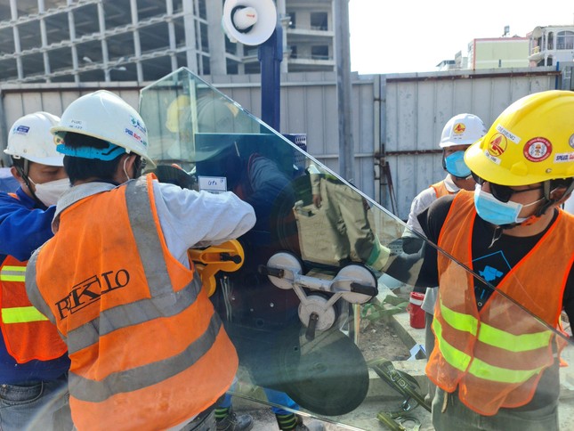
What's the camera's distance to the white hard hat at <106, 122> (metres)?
1.44 metres

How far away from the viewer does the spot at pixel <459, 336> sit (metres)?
1.45 metres

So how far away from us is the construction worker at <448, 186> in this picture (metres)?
2.53 metres

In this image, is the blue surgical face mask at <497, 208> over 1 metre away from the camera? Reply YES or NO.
YES

